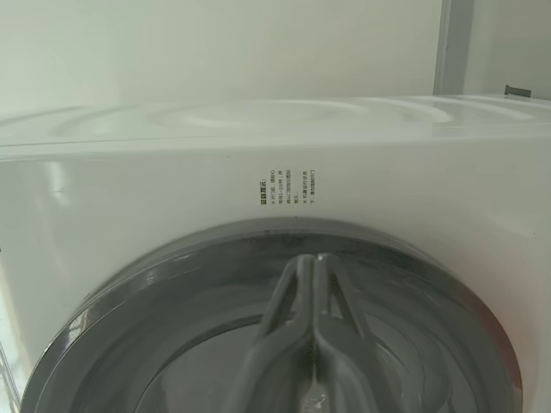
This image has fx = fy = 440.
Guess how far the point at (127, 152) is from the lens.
Approximately 0.383 metres.
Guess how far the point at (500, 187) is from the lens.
Approximately 0.394 metres.
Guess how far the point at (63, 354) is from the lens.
Approximately 0.398 metres.
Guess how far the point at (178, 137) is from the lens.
Approximately 0.424 metres.
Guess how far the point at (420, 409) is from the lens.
Approximately 0.421 metres.
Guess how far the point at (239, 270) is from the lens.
Approximately 0.377 metres.
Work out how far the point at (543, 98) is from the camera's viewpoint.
Approximately 0.706 metres.
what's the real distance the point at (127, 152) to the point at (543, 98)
Approximately 0.662 metres.
